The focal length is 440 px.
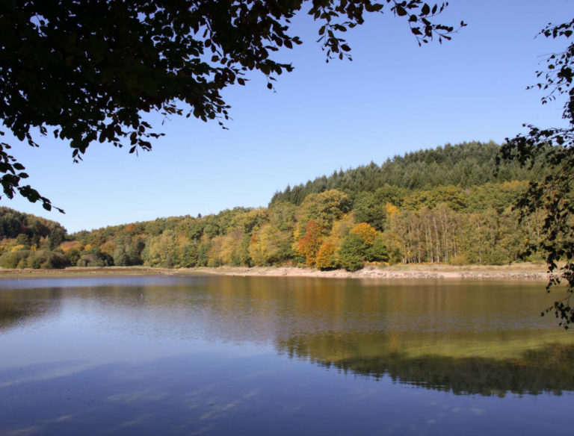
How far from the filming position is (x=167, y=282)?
193 feet

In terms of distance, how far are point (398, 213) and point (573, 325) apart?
58515mm

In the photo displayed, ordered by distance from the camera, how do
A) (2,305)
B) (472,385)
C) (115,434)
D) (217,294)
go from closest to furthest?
(115,434) < (472,385) < (2,305) < (217,294)

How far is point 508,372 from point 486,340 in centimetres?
461

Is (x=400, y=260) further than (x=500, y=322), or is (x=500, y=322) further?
(x=400, y=260)

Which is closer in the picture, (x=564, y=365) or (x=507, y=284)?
(x=564, y=365)

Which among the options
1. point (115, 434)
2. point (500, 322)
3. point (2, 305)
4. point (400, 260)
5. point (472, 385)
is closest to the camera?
point (115, 434)

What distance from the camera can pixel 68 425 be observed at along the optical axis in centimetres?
865

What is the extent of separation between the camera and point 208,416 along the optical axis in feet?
29.7

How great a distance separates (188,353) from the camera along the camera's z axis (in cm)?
1520

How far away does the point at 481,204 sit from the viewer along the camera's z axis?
73.5 metres

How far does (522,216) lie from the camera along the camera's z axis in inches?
225

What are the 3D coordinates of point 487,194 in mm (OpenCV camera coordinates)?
(33315, -3908, 73875)

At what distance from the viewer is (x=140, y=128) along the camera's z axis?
5438 millimetres

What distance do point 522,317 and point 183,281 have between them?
161ft

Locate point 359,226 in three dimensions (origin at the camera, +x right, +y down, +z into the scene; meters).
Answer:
(11.72, 1.40, 72.31)

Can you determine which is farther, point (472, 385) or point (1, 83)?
point (472, 385)

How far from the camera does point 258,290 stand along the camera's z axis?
42750mm

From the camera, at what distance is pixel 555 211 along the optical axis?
534 centimetres

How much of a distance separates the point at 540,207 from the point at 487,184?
263ft

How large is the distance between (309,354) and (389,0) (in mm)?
12262

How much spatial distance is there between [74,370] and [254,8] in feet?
41.0

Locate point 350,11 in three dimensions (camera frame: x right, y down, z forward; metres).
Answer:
(0.63, -2.07, 4.46)
